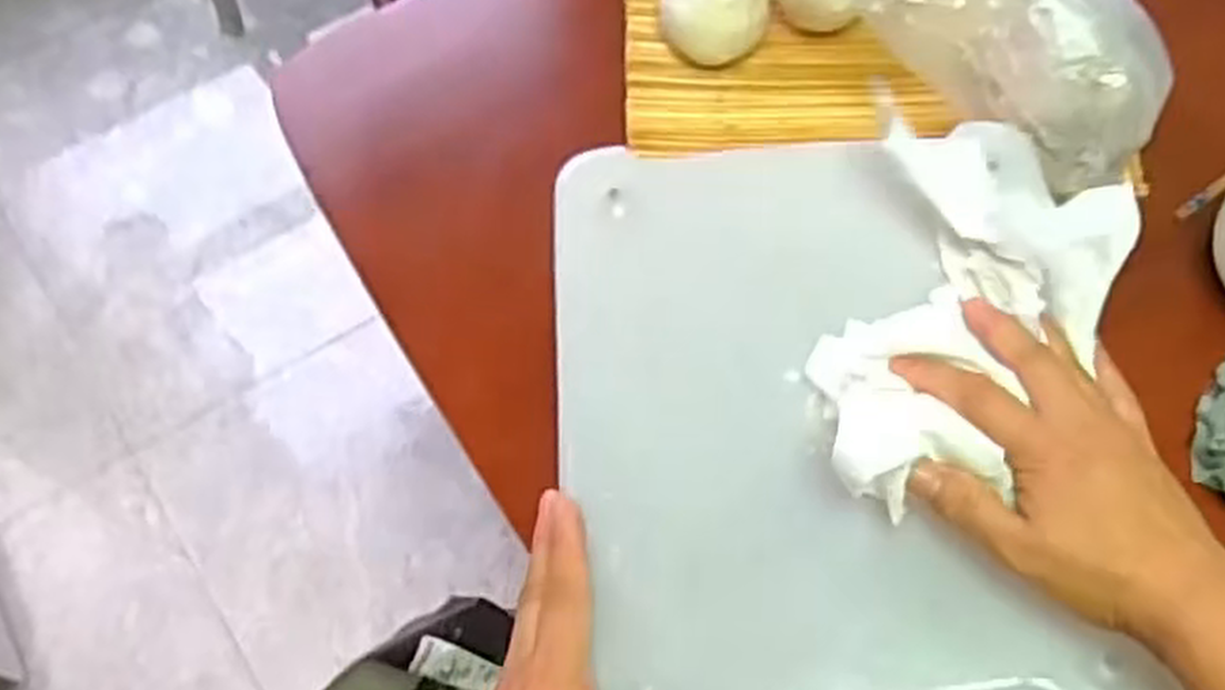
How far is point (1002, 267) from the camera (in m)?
0.464
